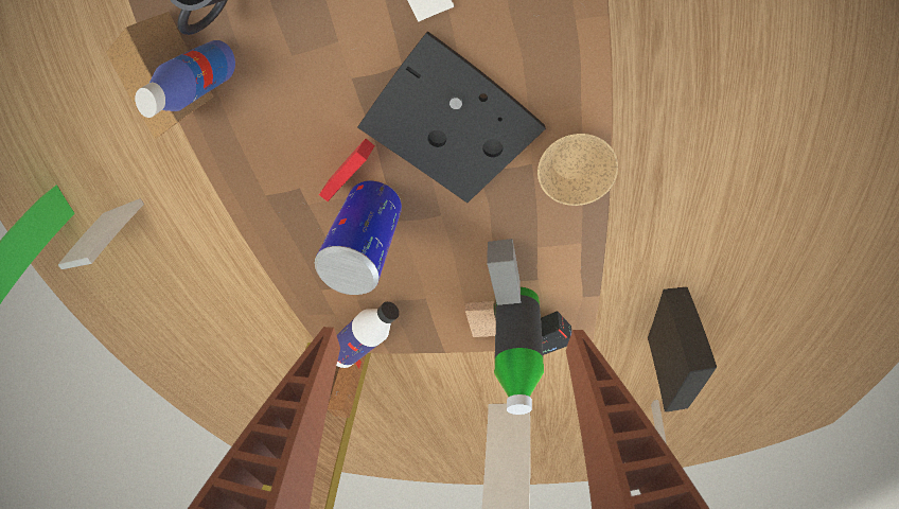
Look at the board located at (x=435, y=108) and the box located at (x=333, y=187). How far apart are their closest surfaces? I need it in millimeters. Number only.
11
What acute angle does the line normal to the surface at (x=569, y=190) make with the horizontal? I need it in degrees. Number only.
34
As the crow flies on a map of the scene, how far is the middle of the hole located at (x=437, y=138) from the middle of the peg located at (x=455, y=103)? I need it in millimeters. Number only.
45
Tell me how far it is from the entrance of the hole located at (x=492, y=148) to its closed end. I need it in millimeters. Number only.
7
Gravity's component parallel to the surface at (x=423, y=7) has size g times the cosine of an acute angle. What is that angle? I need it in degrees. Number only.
90
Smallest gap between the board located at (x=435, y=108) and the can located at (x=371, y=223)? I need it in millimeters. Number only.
44
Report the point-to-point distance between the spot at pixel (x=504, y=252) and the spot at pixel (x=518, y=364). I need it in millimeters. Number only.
134
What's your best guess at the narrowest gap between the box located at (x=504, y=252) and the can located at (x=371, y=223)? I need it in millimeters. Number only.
113
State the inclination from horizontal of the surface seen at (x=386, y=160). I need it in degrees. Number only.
0
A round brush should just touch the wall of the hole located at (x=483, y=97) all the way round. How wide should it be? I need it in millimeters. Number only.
9
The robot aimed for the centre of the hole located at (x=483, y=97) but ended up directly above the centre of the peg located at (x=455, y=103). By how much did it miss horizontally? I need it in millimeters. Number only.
26
